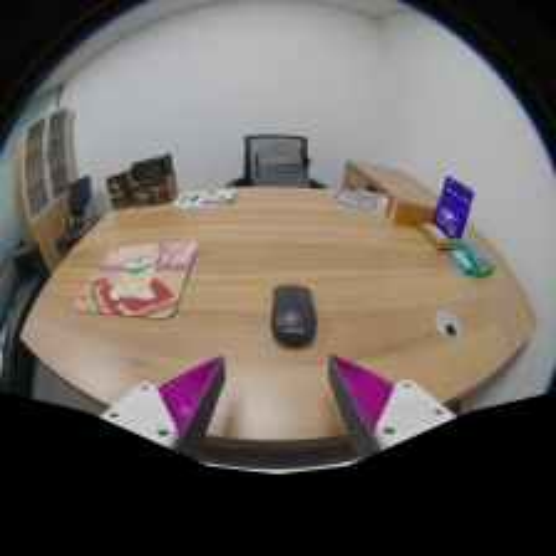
The real-world width of the dark mouse seen at (294, 316) is close to 5.2 cm.
Along the camera's viewing axis, the dark mouse seen at (294, 316) is 27.1 cm out.
